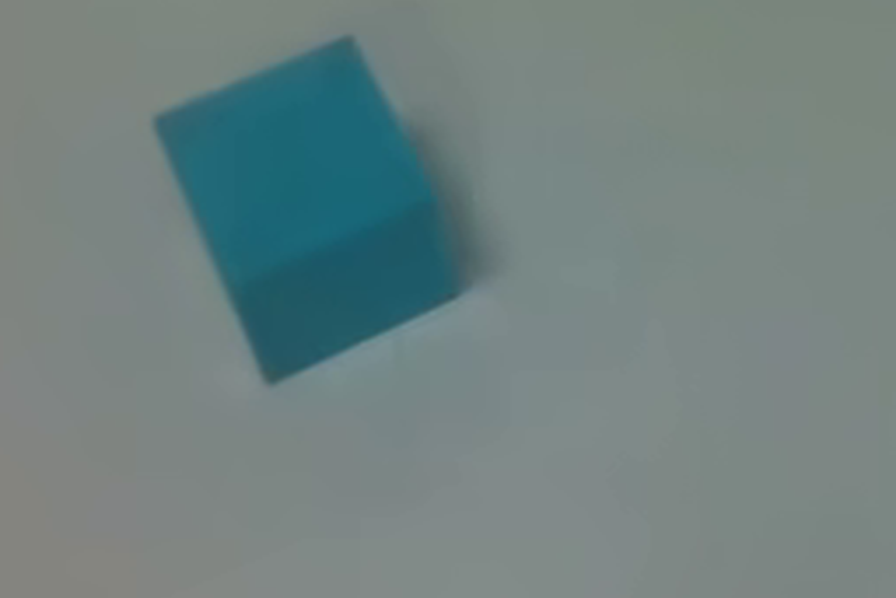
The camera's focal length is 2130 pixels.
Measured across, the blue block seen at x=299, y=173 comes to 4 cm.
